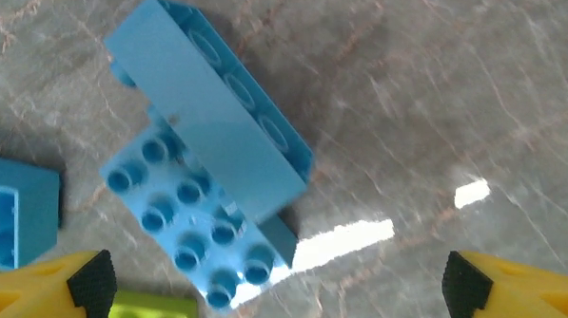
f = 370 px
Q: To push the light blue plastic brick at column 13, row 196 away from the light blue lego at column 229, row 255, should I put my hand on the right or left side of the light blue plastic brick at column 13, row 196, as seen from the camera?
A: Right
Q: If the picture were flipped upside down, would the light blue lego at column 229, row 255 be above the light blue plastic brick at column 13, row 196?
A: Yes
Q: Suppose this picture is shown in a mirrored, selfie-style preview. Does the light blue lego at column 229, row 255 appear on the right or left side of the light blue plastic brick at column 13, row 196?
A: Left
